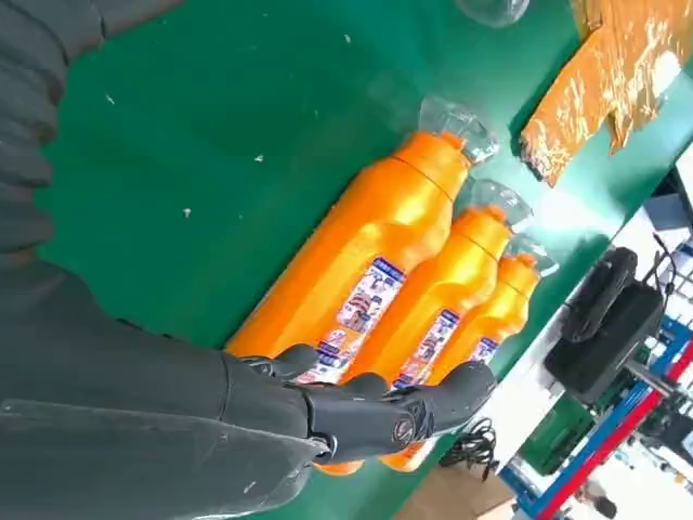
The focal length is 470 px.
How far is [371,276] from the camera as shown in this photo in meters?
0.303

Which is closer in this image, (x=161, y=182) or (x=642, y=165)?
(x=161, y=182)

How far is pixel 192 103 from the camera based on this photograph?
24.1 centimetres

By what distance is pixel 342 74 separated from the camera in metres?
0.286

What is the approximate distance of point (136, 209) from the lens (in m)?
0.253

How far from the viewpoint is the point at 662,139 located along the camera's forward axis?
0.677 meters

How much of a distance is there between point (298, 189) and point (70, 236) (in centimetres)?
13.3

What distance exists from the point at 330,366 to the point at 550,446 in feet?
8.011

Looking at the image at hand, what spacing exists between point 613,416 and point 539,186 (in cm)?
231.9

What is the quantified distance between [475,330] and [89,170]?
1.247 ft

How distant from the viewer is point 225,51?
0.237m

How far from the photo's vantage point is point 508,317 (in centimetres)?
48.7

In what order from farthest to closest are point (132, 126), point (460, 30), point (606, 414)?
1. point (606, 414)
2. point (460, 30)
3. point (132, 126)

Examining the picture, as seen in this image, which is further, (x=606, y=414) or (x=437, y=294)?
(x=606, y=414)

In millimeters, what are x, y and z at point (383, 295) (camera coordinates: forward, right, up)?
(315, 26, -24)

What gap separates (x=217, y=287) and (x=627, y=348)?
0.852 meters

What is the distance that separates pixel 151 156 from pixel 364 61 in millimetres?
139

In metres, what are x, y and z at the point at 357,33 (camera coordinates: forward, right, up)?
(0.277, 0.007, 0.134)

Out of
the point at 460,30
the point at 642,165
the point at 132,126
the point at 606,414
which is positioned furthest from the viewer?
the point at 606,414

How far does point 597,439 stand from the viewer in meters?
2.318

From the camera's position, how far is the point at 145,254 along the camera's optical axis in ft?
0.884

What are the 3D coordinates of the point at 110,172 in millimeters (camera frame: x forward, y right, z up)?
(235, -115, 43)
